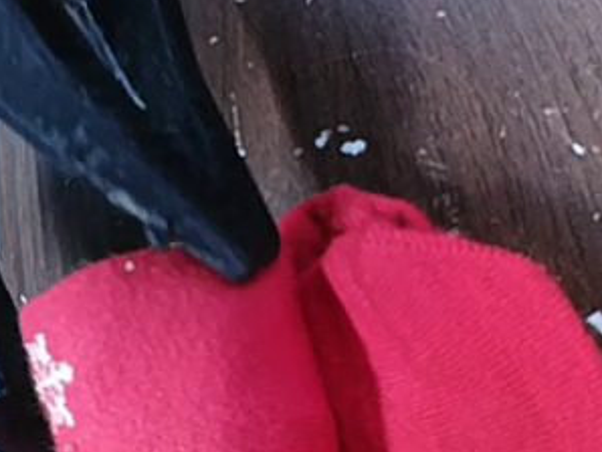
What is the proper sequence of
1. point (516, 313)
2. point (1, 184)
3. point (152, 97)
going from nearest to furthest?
point (516, 313) < point (152, 97) < point (1, 184)

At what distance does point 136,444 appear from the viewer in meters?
0.084

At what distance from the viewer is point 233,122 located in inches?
5.21

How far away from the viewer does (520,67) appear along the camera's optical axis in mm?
96

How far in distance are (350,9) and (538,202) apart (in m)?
0.049

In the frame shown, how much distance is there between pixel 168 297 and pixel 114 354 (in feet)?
0.035

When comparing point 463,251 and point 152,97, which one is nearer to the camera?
point 463,251

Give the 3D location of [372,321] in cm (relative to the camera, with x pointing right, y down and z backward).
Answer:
(0.9, 1.2, -8.6)

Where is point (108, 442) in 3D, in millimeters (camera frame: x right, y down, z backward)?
(-25, 29, -86)

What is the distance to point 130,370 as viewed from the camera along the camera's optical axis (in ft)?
0.286

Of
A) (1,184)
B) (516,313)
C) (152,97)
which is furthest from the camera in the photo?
(1,184)

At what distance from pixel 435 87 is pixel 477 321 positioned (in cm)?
4.3

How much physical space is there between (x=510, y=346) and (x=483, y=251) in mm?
11

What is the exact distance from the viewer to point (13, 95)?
76 millimetres

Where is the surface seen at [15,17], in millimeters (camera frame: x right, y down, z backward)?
(-33, -24, -72)

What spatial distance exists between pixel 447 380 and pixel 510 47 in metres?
0.050

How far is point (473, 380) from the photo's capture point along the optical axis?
77 mm

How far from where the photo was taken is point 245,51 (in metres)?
0.133

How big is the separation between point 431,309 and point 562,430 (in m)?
0.021

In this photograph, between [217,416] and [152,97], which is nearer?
[217,416]

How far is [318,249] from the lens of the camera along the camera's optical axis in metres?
0.104

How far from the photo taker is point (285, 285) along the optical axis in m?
0.094
